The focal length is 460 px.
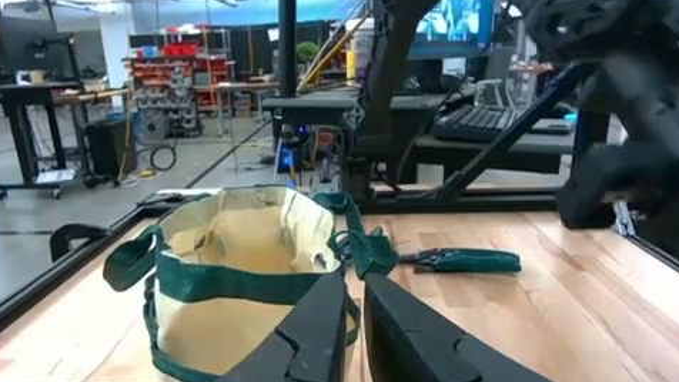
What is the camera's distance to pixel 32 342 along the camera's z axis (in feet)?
1.27

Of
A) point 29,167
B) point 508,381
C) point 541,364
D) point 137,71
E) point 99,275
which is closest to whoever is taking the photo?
point 508,381

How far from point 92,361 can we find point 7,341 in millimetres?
97

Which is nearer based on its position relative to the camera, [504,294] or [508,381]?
[508,381]

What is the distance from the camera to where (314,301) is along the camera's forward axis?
87 millimetres

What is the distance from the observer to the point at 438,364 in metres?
0.07

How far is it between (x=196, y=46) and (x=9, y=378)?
4.33 metres

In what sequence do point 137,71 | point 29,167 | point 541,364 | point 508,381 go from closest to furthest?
point 508,381 < point 541,364 < point 29,167 < point 137,71

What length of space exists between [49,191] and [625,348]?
3672 millimetres

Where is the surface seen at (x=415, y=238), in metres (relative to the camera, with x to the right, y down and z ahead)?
(0.095, 0.061, 0.588)

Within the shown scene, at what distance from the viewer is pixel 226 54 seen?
168.81 inches

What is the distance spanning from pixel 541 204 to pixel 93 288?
23.63 inches

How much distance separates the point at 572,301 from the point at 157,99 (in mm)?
4352

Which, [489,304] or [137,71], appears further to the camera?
[137,71]

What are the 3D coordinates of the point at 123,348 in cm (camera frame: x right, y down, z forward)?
(-18.5, 13.5, 37.8)

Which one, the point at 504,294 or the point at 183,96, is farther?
the point at 183,96

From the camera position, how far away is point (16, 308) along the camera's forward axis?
427 millimetres

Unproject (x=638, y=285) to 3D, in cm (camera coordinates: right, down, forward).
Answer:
(29.1, 9.3, 46.1)

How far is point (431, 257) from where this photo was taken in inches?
20.18

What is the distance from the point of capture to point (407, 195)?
72.1 centimetres

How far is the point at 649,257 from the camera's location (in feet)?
1.69

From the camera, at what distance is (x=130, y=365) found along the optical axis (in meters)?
0.36

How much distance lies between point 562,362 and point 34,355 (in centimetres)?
43.1
